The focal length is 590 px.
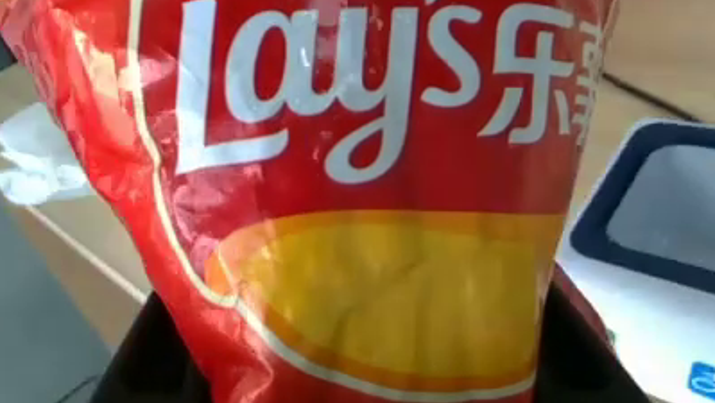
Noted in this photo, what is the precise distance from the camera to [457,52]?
2.59 inches

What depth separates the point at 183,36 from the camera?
0.199 ft

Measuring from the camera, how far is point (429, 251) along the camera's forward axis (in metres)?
0.069

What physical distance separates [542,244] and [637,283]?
7.20 inches

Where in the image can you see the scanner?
(708, 257)

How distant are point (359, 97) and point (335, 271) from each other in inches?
0.76

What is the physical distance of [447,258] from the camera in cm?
6.9

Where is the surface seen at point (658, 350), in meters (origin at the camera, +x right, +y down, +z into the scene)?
(0.120, 0.060, 0.240)

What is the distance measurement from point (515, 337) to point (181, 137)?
46mm

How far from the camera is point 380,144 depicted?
65 millimetres

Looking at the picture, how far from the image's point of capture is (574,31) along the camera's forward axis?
7.2 centimetres

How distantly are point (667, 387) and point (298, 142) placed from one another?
0.241 metres

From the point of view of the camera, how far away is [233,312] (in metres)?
0.066

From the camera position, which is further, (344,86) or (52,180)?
(52,180)

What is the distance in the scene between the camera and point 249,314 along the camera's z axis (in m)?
0.065

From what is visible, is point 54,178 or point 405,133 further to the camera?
point 54,178

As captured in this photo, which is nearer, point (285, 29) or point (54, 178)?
point (285, 29)

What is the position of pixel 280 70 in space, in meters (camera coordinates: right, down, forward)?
(-0.008, -0.014, 0.062)
